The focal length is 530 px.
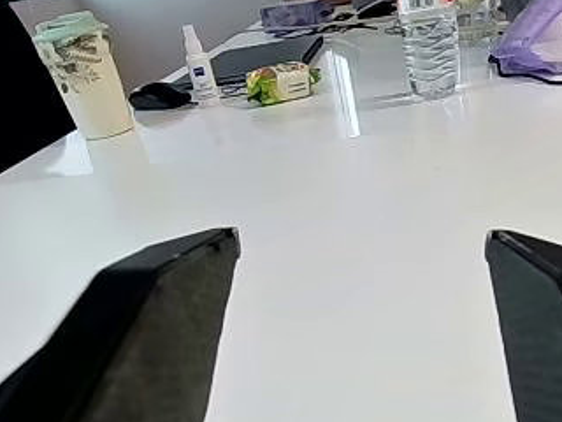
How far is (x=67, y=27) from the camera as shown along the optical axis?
0.706 meters

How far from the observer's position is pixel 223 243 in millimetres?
98

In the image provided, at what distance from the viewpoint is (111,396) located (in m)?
0.062

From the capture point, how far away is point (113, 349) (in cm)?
6.5

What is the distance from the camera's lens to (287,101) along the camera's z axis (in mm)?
734

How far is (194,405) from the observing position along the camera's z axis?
8.3 cm

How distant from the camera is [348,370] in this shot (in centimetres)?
24.2

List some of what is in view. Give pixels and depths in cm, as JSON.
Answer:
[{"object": "lidded cup", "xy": [83, 74], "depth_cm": 71.0}]

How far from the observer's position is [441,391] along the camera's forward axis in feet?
0.698
